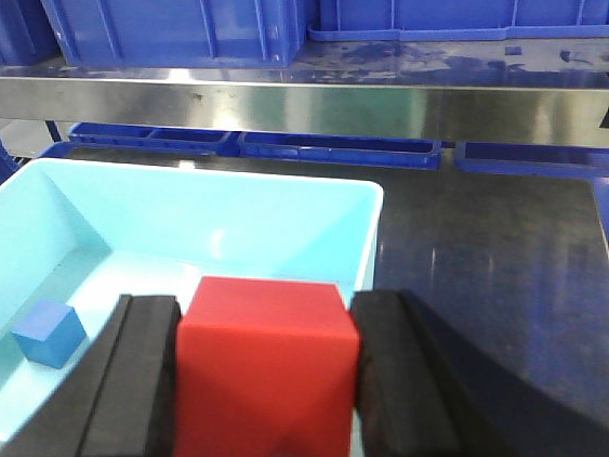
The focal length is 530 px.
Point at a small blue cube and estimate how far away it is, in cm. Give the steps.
Location: (48, 334)
Endpoints: (26, 358), (74, 310)
Span in the image = sqrt((74 - 26)**2 + (358 - 310)**2) = 68 px
Physical span ~ 5.1 cm
Depth = focal length * physical span / span in the image = 530 * 5.1 / 68 = 39.8 cm
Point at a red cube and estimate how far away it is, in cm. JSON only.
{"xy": [268, 364], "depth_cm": 9.6}
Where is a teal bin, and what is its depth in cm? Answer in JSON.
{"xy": [242, 187], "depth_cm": 42.8}
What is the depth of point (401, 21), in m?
0.667
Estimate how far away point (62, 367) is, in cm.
41.7
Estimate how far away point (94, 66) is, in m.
0.688
